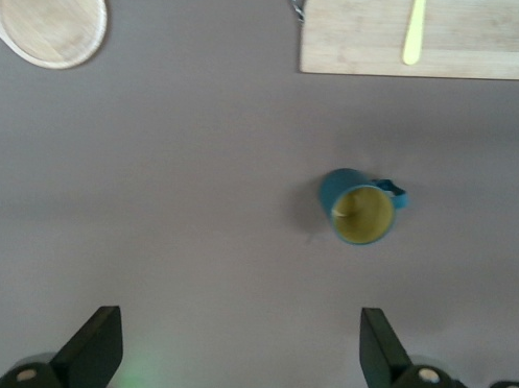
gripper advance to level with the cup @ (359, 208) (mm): 415
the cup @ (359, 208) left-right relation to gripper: right
